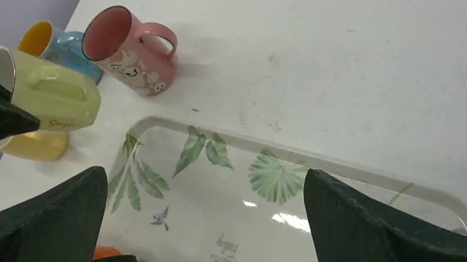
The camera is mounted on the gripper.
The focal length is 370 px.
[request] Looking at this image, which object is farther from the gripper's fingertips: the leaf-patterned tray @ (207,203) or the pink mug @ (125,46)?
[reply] pink mug
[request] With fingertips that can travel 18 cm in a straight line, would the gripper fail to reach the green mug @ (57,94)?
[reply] yes
